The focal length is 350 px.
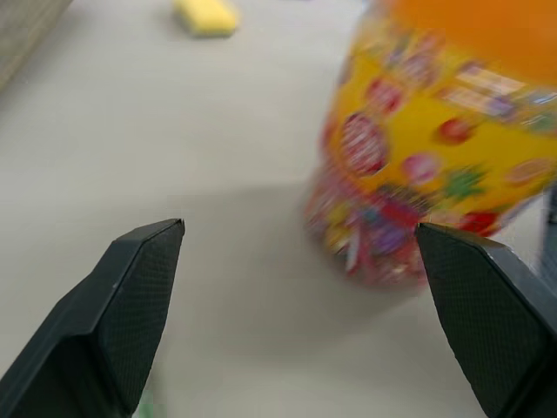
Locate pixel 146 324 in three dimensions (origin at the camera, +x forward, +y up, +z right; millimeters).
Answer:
(73, -25, -28)

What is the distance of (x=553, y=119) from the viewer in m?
0.136

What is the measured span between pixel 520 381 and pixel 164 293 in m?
0.077

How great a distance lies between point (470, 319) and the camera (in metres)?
0.074

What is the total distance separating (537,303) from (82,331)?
79 millimetres

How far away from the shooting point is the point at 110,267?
0.220 feet

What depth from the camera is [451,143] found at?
0.506 ft

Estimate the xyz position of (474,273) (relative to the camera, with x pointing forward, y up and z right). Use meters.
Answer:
(0.073, -0.014, 0.043)

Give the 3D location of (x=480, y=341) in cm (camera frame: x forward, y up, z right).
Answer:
(7.0, -2.8, 4.2)

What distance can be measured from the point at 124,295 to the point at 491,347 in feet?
0.237

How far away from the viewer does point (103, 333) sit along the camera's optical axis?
5.7 centimetres

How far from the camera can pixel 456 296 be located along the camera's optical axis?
0.080 metres

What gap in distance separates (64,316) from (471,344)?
81 mm

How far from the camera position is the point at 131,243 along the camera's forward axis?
7.4cm

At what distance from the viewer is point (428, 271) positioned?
0.321 feet

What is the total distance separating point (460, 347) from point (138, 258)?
74mm

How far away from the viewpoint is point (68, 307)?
0.060 m

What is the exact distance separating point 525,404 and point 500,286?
0.021 m
